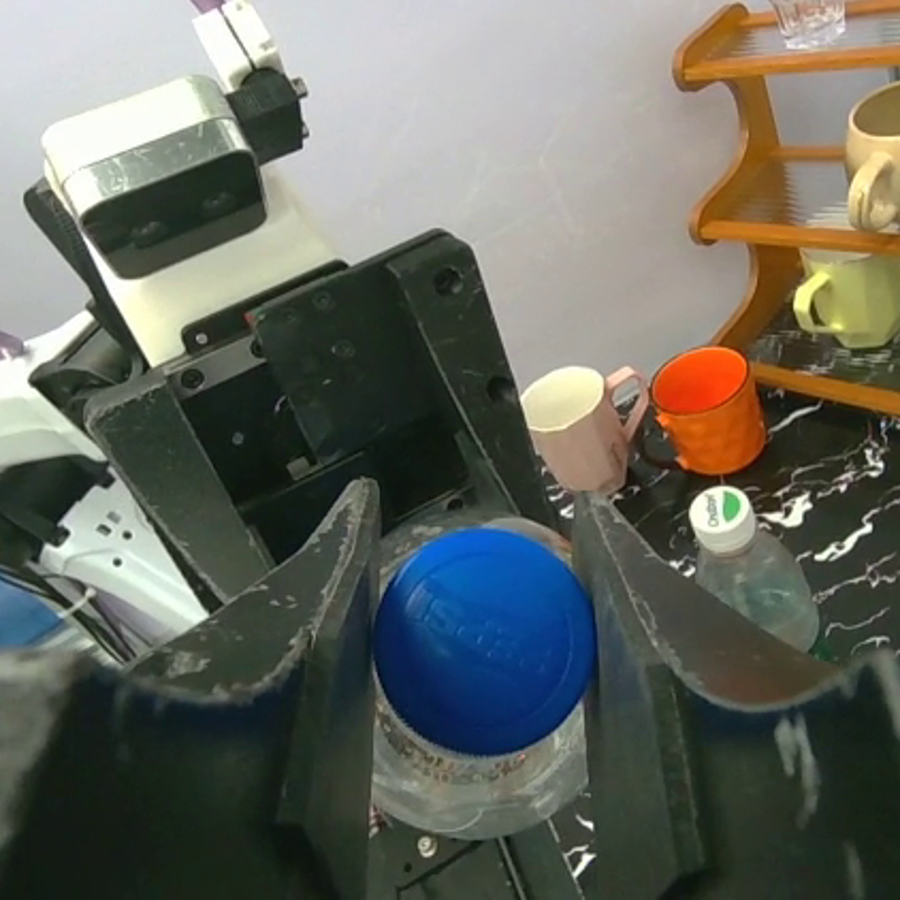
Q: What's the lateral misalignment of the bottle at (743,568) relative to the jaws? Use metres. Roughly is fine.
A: right by 0.13
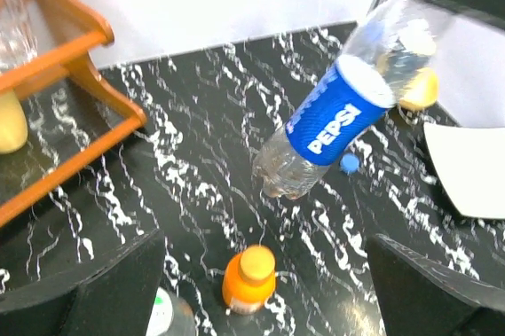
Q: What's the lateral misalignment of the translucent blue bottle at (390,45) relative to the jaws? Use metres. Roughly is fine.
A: right by 0.08
